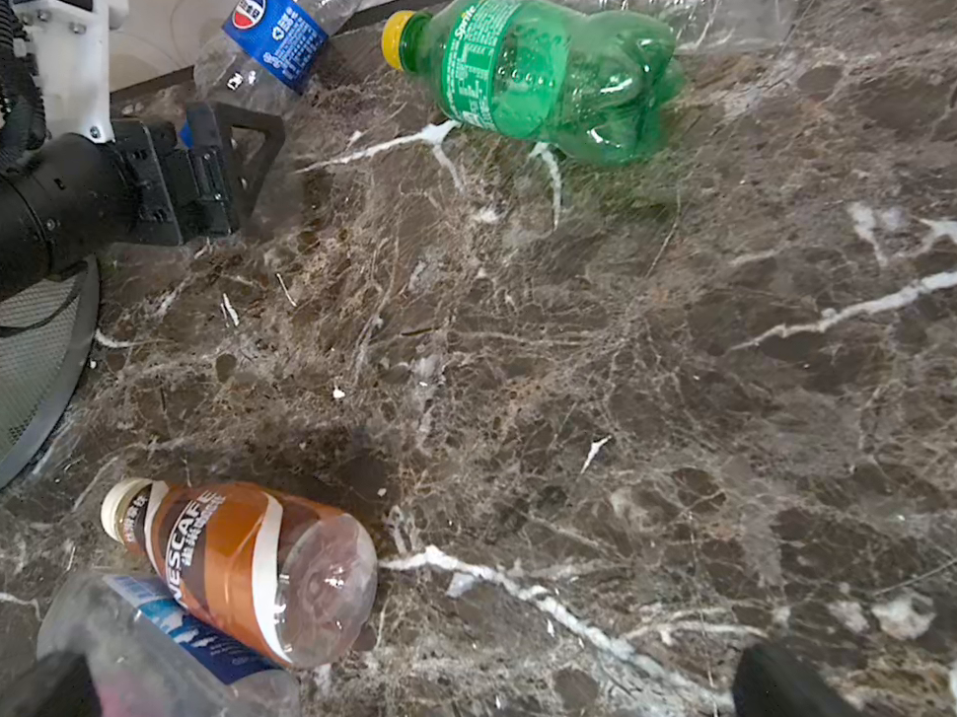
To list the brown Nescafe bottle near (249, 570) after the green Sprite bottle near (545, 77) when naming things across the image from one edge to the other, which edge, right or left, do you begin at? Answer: right
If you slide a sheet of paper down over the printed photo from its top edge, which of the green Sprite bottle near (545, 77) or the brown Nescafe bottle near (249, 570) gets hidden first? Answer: the green Sprite bottle
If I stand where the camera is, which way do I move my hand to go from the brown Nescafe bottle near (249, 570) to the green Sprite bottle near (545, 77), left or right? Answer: right
